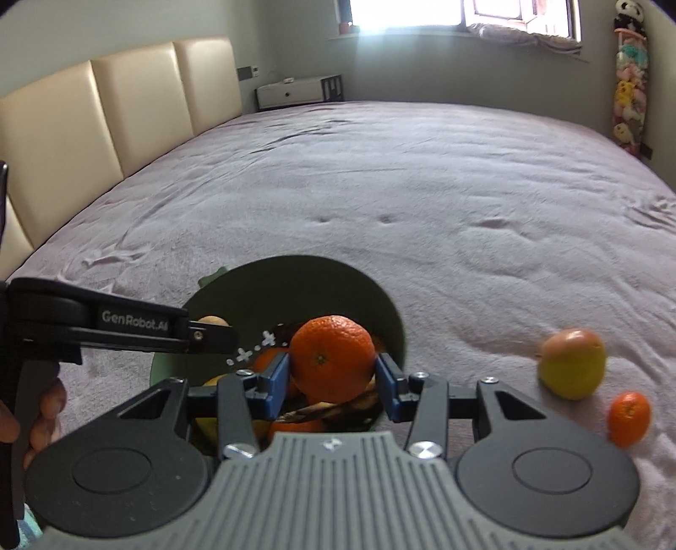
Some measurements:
**Depth check: is the green bowl near (x=382, y=307) in front of the surface at (x=217, y=328) from the camera's point of view?**
No

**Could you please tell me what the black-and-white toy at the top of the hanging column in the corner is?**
A panda plush toy

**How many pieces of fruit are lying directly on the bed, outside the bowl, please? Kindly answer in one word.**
Two

**What depth does the camera see the surface at (x=426, y=366) at? (in metres) Round it.**
0.28 m

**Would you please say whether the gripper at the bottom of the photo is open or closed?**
The gripper is closed around an orange fruit.

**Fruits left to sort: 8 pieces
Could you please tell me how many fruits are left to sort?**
There are 8 pieces of fruit left to sort.

